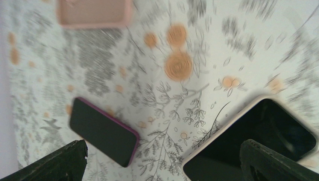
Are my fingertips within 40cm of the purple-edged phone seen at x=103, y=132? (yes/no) yes
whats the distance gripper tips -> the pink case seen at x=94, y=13 25.3cm
